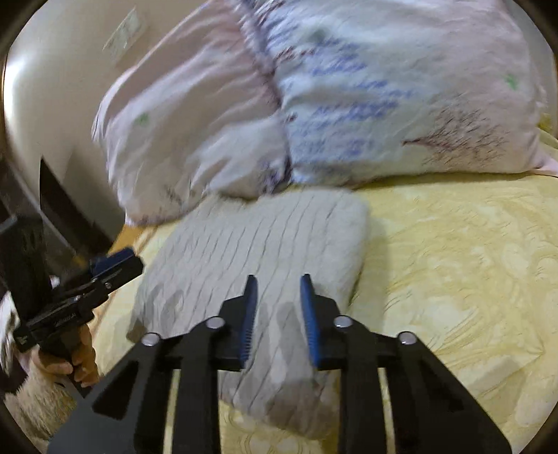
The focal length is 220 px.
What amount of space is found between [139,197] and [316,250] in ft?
1.286

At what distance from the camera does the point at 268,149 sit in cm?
29.6

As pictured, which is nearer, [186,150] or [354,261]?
[354,261]

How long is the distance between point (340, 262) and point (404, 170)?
158 mm

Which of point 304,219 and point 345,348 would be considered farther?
point 304,219

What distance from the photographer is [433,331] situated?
0.118 metres

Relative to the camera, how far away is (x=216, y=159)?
312mm

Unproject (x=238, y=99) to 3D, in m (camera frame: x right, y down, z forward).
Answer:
(-0.057, -0.180, 0.265)

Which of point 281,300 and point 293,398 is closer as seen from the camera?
point 293,398

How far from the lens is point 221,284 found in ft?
0.558

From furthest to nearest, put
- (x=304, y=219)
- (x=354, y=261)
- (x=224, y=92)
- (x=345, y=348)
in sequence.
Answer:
1. (x=224, y=92)
2. (x=304, y=219)
3. (x=354, y=261)
4. (x=345, y=348)

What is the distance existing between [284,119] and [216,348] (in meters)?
0.270

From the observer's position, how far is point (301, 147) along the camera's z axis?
25.6 cm

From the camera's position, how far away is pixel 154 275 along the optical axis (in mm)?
220

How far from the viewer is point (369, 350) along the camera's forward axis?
0.060 metres

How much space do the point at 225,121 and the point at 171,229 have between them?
0.256 metres

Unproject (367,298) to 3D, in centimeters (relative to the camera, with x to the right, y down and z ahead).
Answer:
(7.4, 6.0, 16.5)

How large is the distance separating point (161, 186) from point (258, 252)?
0.955 ft

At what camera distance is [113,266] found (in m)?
0.142

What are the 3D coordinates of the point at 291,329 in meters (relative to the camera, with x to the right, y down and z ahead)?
(0.007, 0.060, 0.117)

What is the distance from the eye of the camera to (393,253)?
18.2cm

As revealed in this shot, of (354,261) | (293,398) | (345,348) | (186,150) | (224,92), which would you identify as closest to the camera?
(345,348)

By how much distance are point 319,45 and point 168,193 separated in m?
0.348
